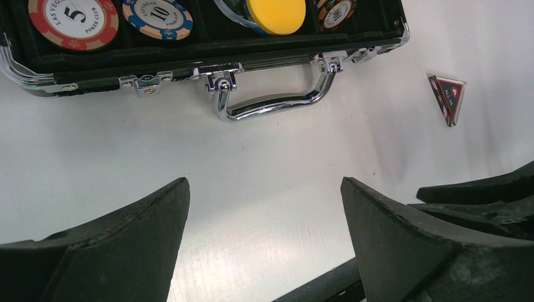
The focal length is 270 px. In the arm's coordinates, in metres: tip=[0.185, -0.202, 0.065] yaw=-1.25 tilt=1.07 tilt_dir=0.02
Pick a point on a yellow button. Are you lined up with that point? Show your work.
Yellow button: pixel (279, 15)
Where the gripper would land if it went straight down: (227, 184)
Gap right in the picture ≈ 0.026 m
Gap up in the picture ≈ 0.124 m
Picture right, in the arm's axes = (cos(yaw), sin(yaw)) = (cos(-1.25), sin(-1.25)) = (0.315, -0.949)
Picture up, in the arm's axes = (-sin(yaw), cos(yaw)) = (0.949, 0.315)
Move = gap right · picture right + gap up · picture up = 0.026 · (0.315, -0.949) + 0.124 · (0.949, 0.315) = (0.126, 0.014) m
Goal = tip + move = (0.185, -0.202) + (0.126, 0.014) = (0.311, -0.188) m
Length of the move = √(0.126² + 0.014²) = 0.127 m
Lined up (within 0.02 m)? 0.127 ≥ 0.02, so no
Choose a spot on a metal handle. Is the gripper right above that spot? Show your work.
Metal handle: pixel (221, 86)
Where the gripper would land if it went straight down: (227, 184)
Gap right in the picture ≈ -0.018 m
Gap up in the picture ≈ 0.061 m
Picture right, in the arm's axes = (cos(yaw), sin(yaw)) = (cos(-1.25), sin(-1.25)) = (0.315, -0.949)
Picture up, in the arm's axes = (-sin(yaw), cos(yaw)) = (0.949, 0.315)
Move = gap right · picture right + gap up · picture up = -0.018 · (0.315, -0.949) + 0.061 · (0.949, 0.315) = (0.052, 0.036) m
Goal = tip + move = (0.185, -0.202) + (0.052, 0.036) = (0.237, -0.166) m
Length of the move = √(0.052² + 0.036²) = 0.063 m
Lined up (within 0.02 m)? 0.063 ≥ 0.02, so no
